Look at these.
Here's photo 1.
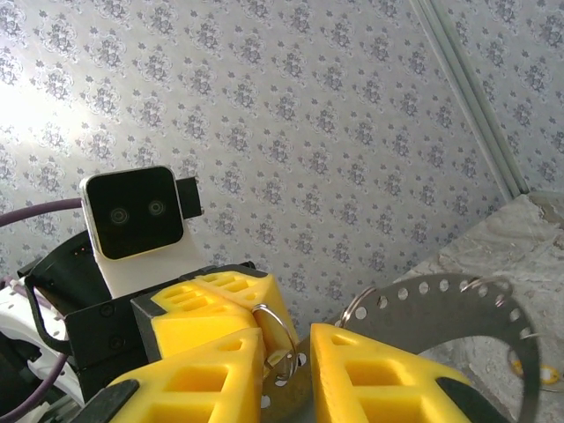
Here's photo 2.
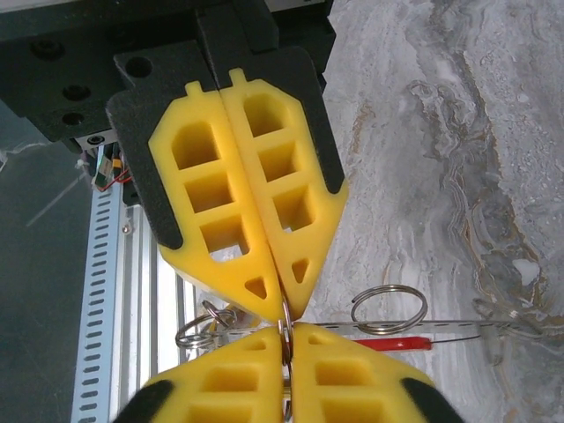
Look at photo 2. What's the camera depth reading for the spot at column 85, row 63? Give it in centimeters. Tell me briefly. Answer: 8.6 cm, roughly.
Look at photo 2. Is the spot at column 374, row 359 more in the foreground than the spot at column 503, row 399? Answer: yep
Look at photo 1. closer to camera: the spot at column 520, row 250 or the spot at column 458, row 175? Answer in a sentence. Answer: The closer one is the spot at column 520, row 250.
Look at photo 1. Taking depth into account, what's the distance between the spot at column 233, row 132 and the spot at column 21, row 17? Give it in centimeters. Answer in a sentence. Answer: It comes to 41.9 cm.
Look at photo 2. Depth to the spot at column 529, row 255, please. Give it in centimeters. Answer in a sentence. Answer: The depth is 28.4 cm.
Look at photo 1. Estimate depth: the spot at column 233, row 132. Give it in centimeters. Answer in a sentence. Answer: I'd estimate 68.8 cm.
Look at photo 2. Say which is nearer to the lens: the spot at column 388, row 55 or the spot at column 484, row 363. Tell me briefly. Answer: the spot at column 484, row 363
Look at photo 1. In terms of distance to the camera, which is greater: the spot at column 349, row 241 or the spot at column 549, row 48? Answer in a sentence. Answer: My answer is the spot at column 349, row 241.
